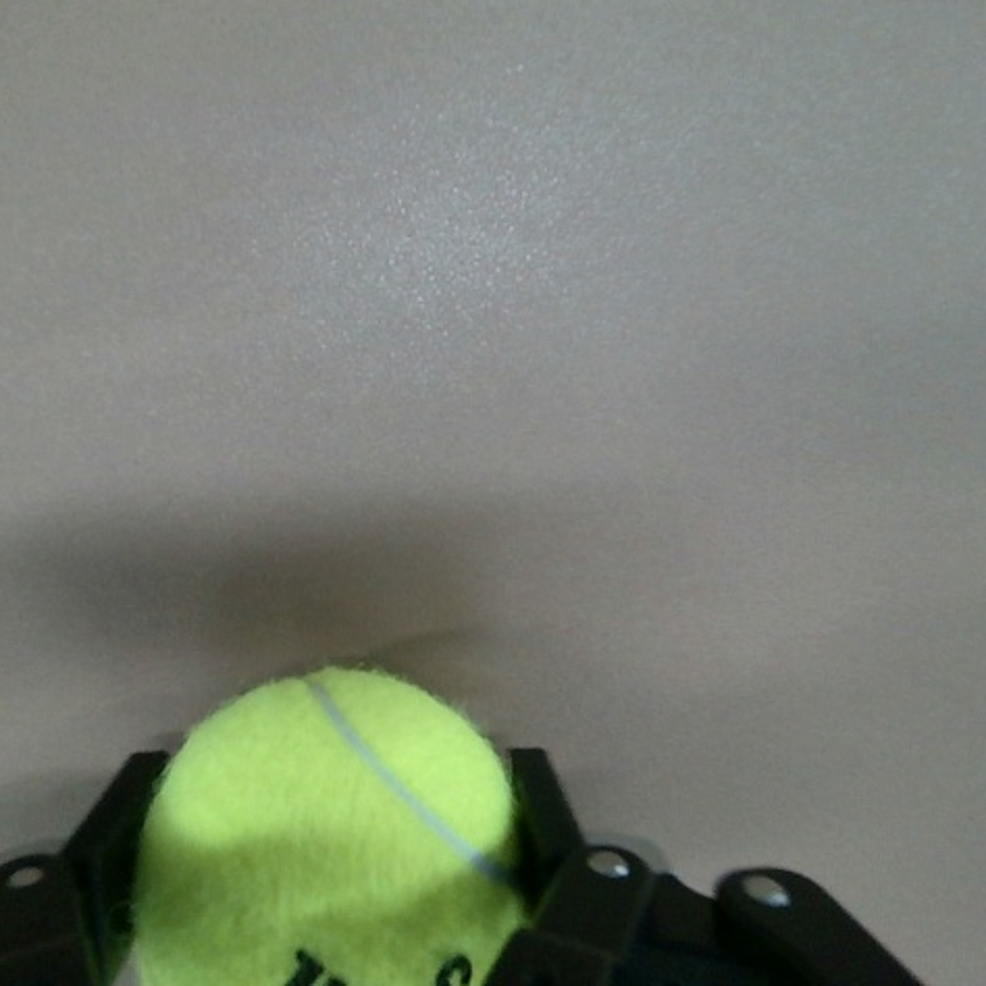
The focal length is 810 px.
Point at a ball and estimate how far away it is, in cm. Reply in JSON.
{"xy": [329, 831], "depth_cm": 11.8}
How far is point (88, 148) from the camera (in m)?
0.150
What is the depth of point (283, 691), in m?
0.138
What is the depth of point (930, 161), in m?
0.155
